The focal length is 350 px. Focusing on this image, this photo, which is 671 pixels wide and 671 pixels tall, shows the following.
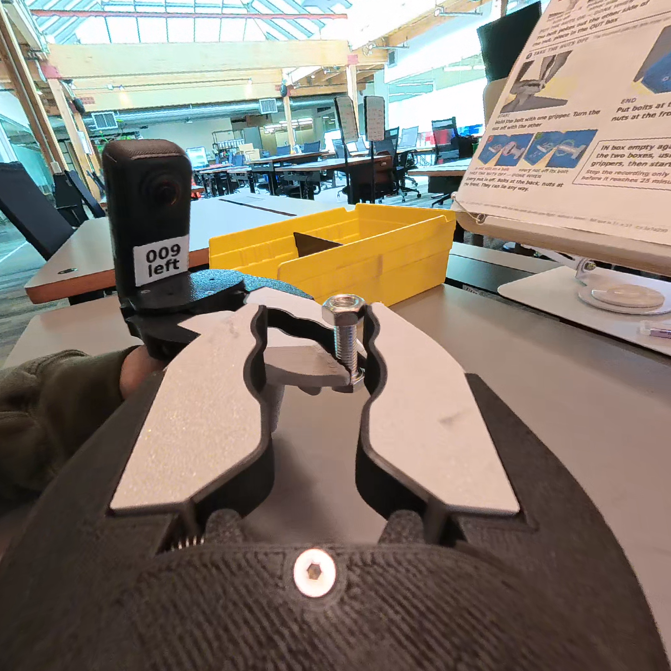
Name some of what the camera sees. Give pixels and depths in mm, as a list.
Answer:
- nut [344, 305]: 146 mm

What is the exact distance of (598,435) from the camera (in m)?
0.26

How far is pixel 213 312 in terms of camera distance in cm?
19.0

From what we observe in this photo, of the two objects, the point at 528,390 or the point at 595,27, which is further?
the point at 595,27

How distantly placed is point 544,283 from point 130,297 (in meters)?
0.49

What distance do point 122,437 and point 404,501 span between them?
6.0 centimetres

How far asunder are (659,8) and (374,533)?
468 mm

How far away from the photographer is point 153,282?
0.725 feet

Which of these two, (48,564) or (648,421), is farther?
(648,421)

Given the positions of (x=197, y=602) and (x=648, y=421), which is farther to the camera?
(x=648, y=421)

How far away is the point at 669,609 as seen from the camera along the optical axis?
0.17 meters

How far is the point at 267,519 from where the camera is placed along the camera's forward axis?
0.709 feet

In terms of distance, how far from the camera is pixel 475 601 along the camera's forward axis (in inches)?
1.94

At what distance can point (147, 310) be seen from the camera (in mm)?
185

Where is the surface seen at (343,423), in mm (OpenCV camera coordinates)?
(4, 70, 285)

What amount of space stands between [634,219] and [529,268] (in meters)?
0.27

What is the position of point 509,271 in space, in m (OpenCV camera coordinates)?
(0.259, -0.098, 0.546)

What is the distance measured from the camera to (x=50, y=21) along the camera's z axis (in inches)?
182.18
